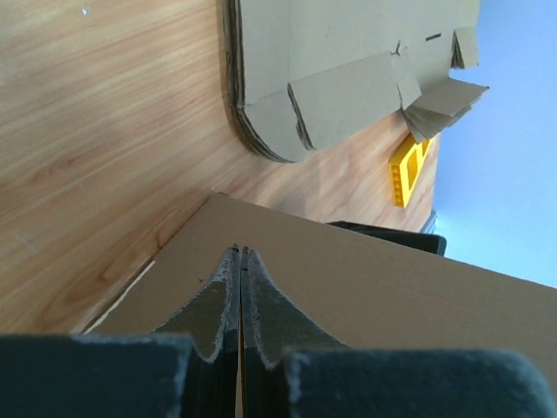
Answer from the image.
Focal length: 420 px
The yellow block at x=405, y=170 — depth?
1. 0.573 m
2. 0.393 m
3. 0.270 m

1

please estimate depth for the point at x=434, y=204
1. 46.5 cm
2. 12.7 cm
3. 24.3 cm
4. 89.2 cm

4

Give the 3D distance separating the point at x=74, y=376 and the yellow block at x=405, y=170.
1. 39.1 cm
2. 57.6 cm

2

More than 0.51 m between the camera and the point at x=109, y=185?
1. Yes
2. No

2

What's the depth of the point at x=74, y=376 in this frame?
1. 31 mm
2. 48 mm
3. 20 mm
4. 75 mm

1

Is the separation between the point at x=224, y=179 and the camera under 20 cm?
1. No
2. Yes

1

